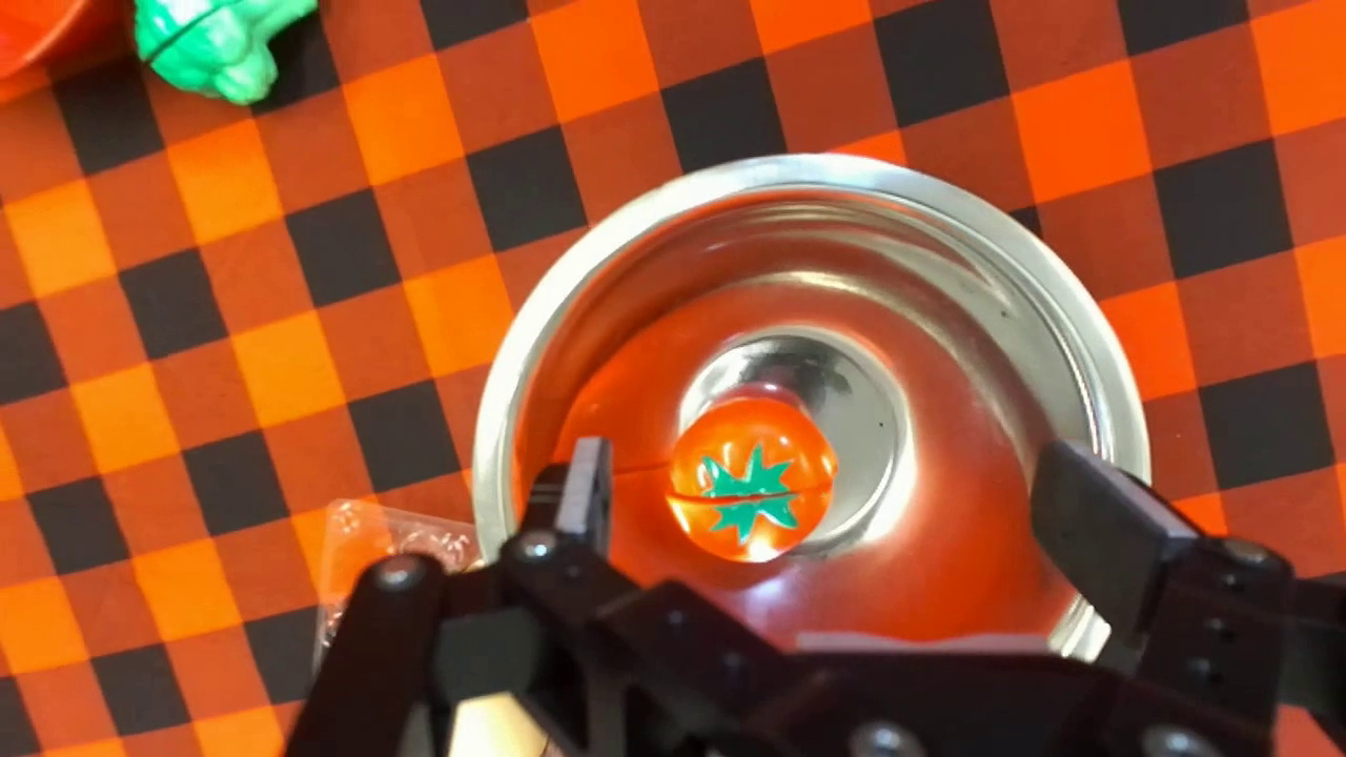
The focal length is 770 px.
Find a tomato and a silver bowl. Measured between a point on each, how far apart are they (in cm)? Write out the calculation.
Tomato: at (754, 461), depth ≈ 26.9 cm
Silver bowl: at (815, 277), depth ≈ 26.4 cm
Offset in the image plane ≈ 6.7 cm
Depth offset = 26.9 − 26.4 = 0.5 cm
Straight-line distance = √(offset in the image plane² + depth offset²) = √(6.7² + 0.5²) = 6.7 cm
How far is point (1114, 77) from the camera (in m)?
0.275
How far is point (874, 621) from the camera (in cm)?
28.3
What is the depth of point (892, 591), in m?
0.283
